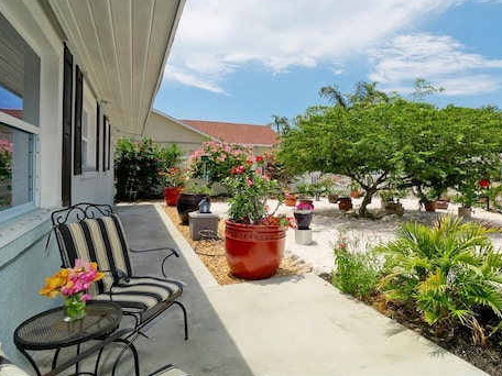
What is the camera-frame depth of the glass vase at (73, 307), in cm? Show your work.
Edges: (75, 293), (75, 320)
Physical span across the line of sight ≈ 16.2 cm
Span in the image = 320 − 293 = 27 px
Focal length ≈ 330 px
Distance = focal length × physical span ÷ span in the image = 330 × 16.2 ÷ 27 = 198.0 cm
